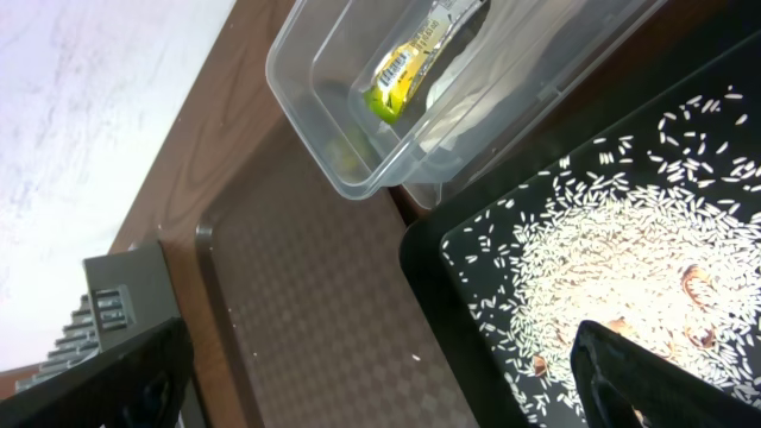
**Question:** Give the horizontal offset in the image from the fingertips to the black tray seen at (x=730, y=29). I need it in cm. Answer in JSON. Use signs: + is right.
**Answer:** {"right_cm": 17.4}

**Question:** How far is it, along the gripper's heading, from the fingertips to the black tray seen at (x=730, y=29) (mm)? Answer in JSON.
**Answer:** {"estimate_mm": 139}

